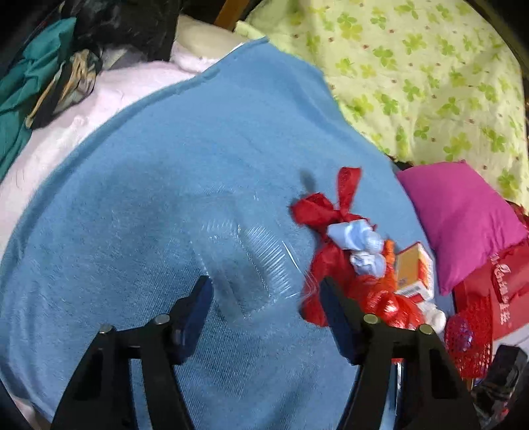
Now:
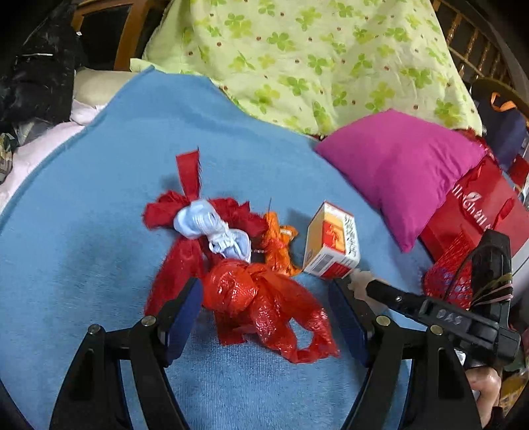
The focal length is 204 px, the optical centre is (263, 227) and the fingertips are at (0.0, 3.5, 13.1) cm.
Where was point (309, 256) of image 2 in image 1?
[402, 282]
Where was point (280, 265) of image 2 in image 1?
[393, 287]
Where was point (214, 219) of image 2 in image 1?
[380, 245]
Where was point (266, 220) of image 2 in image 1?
[386, 246]
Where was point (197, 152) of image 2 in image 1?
[359, 168]
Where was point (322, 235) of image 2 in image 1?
[418, 271]
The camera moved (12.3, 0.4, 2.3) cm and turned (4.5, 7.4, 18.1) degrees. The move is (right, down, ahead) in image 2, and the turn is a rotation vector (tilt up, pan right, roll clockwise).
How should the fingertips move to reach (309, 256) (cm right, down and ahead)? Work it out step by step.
Same point in image 1: (402, 282)
Lens distortion: too large to triangulate
Estimated depth ≈ 21.5 cm
Right of the camera ≈ 5.0 cm
Down from the camera ≈ 3.2 cm
From the fingertips = (right, down, depth) − fingertips = (5.0, 3.2, 21.5) − (0.0, 3.5, 13.1) = (5.0, -0.3, 8.4) cm
Between the fingers? no
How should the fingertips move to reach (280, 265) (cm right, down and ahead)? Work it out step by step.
Same point in image 1: (393, 287)
Lens distortion: too large to triangulate
Estimated depth ≈ 19.2 cm
Right of the camera = (x − centre x) × depth ÷ focal length = (280 − 263) × 19.2 ÷ 204 = 1.6 cm
Down from the camera = (y − centre y) × depth ÷ focal length = (265 − 227) × 19.2 ÷ 204 = 3.6 cm
From the fingertips = (right, down, depth) − fingertips = (1.6, 3.6, 19.2) − (0.0, 3.5, 13.1) = (1.6, 0.1, 6.1) cm
Between the fingers? no
